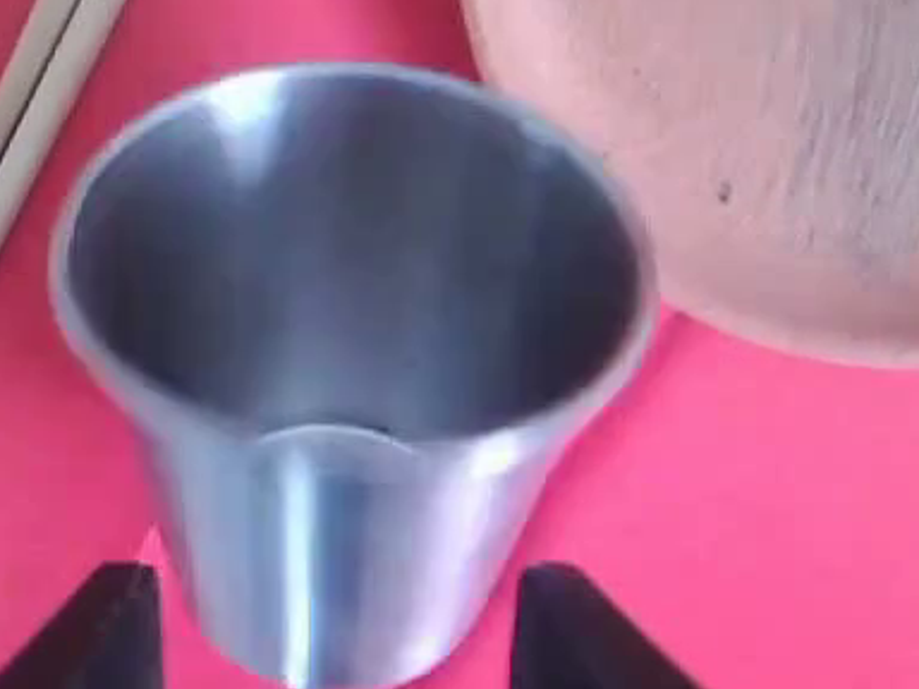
Input: Move the end effector until it points at the wooden chopsticks — how far in each direction, sideways and vertical? Answer in centimeters.
Output: left: 5.1, then up: 3.9
Input: Where does the brown plate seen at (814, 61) sit laterally compared with the fingertips? Answer in centimeters.
Output: right: 8.0
Input: If we only count the gripper's forward direction, how far is the brown plate from the fingertips? Answer in centimeters. Leave out the unit.
Output: 9.8
